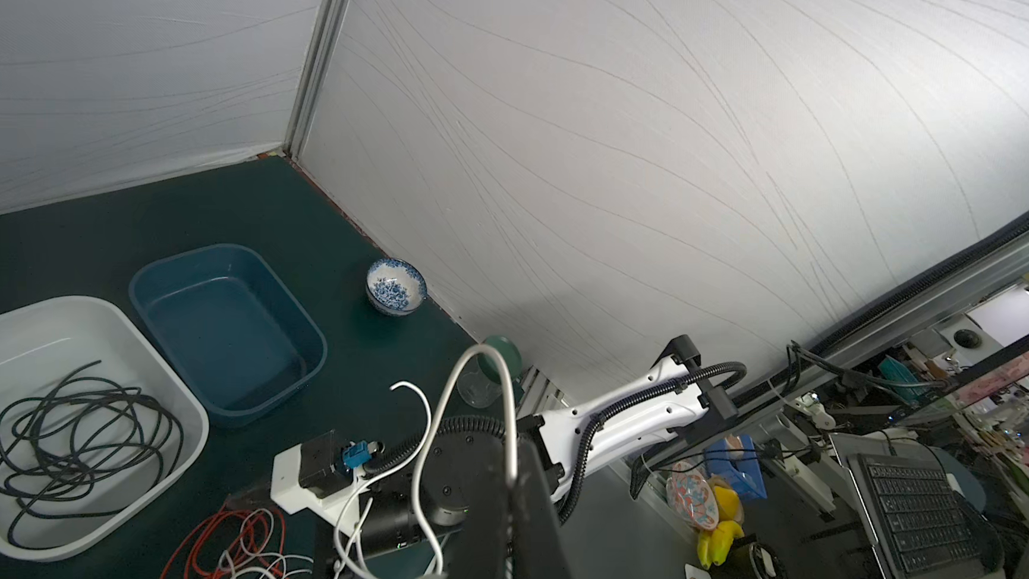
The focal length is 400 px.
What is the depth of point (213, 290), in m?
0.615
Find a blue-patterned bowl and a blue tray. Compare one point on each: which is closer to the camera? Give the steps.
Blue-patterned bowl: at (395, 283), depth: about 79.0 cm
Blue tray: at (236, 335), depth: about 59.1 cm
Depths: 59.1 < 79.0
Closer to the camera: blue tray
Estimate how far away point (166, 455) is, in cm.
46.5
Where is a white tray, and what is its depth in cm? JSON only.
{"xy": [81, 333], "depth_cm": 48.5}
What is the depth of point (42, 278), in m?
0.514
